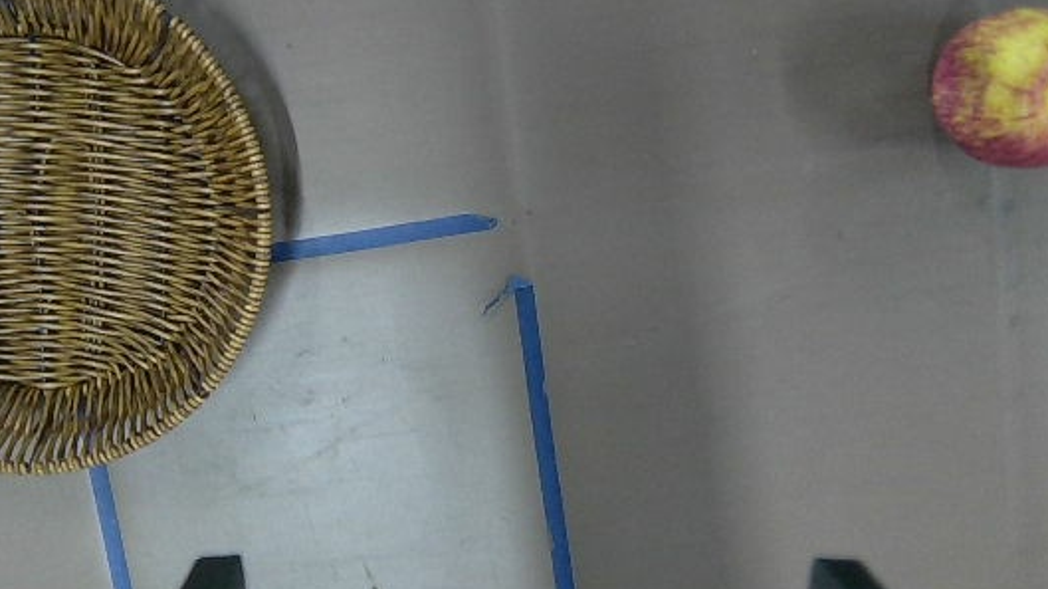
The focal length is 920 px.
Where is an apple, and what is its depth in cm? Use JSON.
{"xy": [995, 78], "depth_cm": 38.7}
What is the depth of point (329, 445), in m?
0.473
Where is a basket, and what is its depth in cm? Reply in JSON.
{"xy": [10, 74], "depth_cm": 43.6}
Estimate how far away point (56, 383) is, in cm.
46.2
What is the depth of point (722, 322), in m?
0.461
